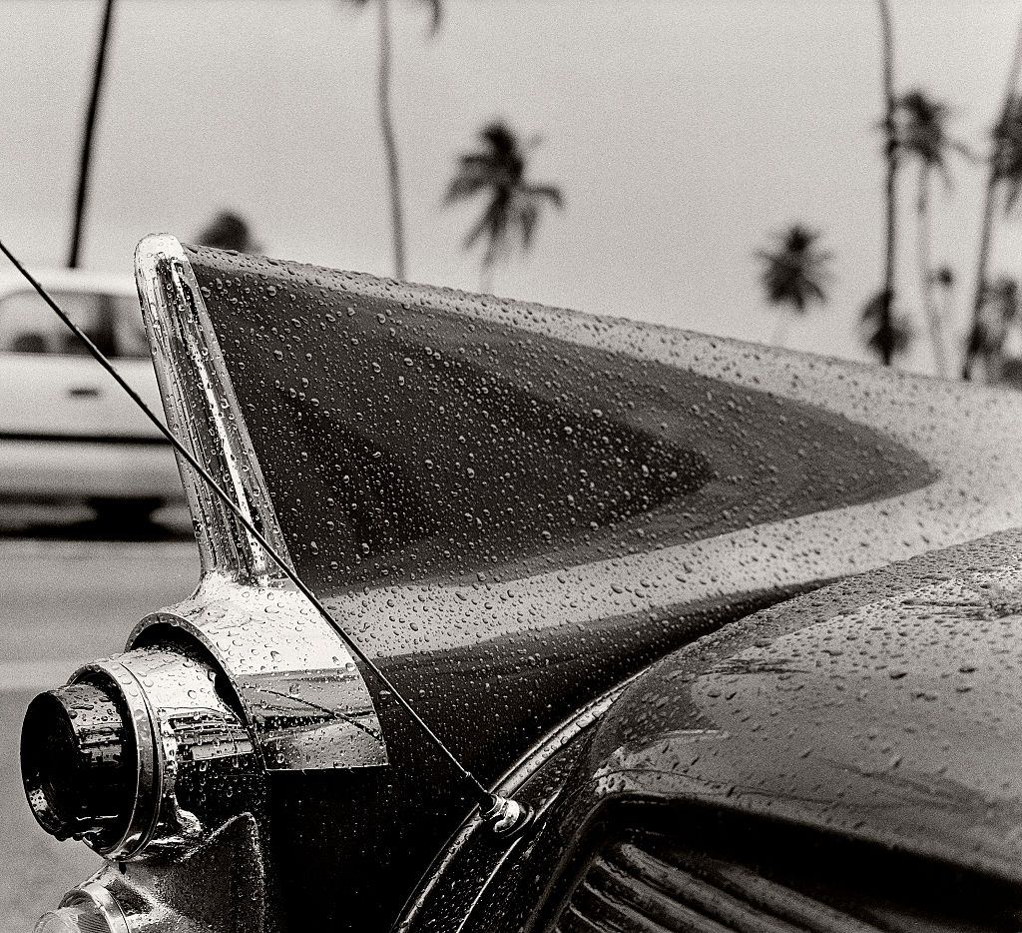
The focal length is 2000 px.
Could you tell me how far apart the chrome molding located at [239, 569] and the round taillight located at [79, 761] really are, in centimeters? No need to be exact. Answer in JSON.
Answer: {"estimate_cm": 22}
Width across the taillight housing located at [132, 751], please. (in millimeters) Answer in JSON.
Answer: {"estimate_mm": 149}
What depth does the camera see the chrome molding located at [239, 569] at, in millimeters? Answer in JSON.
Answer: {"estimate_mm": 1595}
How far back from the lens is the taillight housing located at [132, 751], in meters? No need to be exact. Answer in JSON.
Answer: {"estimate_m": 1.45}
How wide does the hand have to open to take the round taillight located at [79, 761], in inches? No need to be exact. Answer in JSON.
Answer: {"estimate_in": 4}
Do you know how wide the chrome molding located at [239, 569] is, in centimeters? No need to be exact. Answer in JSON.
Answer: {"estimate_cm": 13}
